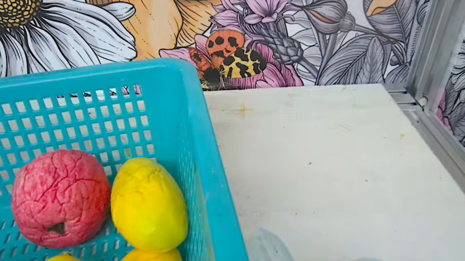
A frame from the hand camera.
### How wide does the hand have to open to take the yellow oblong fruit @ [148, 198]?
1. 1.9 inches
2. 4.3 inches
1

